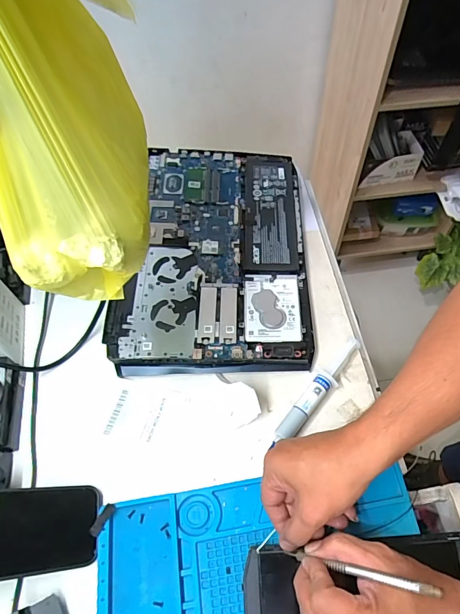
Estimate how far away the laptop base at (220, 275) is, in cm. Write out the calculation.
Endpoints: (207, 151), (207, 372)
Actual size ≈ 30.7 cm
Size in the image = 372 - 151 = 221 px
Focal length ≈ 390 px
Distance from the camera = focal length × actual size / size in the image = 390 × 30.7 / 221 = 54.2 cm
